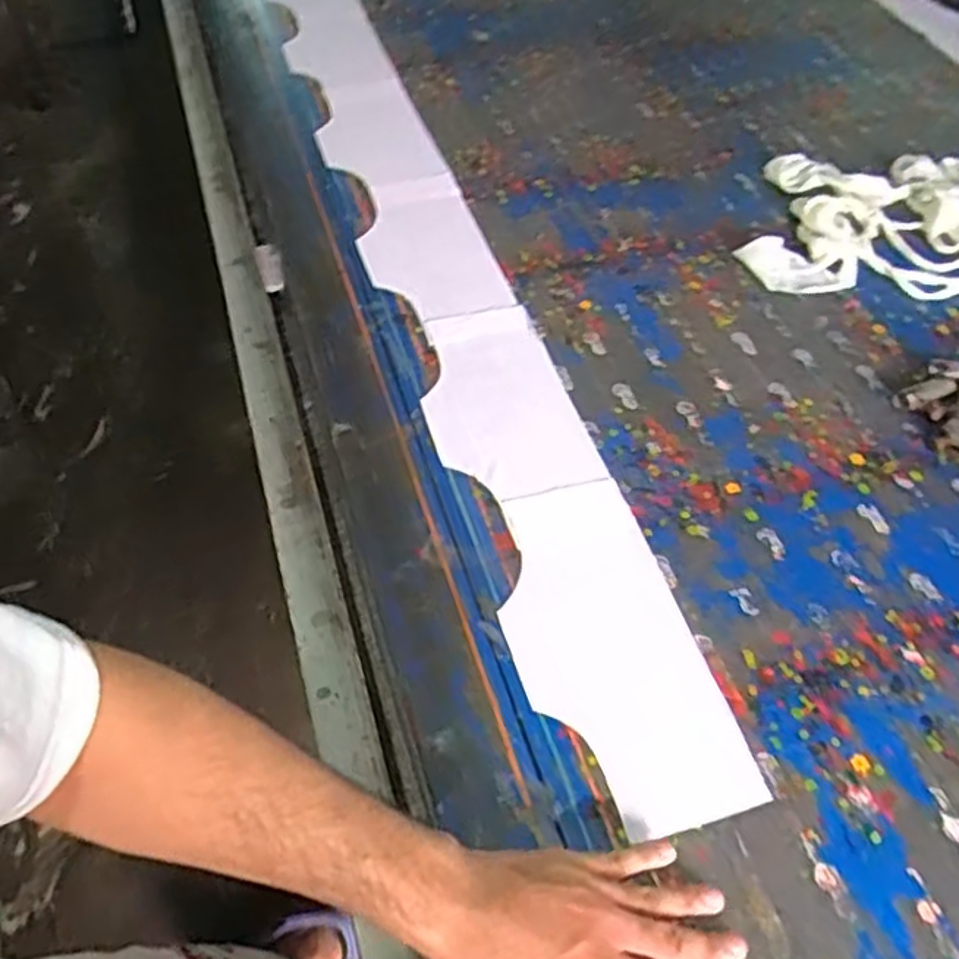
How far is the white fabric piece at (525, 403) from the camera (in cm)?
78.9
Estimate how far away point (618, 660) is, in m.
0.636
